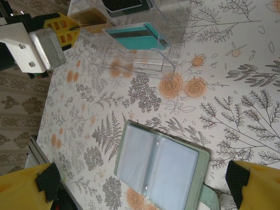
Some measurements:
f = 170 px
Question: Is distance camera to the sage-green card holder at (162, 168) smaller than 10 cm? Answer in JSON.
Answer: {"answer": false}

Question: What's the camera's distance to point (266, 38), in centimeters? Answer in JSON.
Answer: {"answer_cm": 19}

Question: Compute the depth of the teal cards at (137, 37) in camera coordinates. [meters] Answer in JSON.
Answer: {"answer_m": 0.24}

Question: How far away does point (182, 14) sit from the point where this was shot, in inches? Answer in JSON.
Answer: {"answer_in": 11}

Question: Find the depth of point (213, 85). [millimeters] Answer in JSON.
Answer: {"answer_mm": 221}

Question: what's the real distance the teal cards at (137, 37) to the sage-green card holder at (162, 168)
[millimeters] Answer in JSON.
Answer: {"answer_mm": 193}

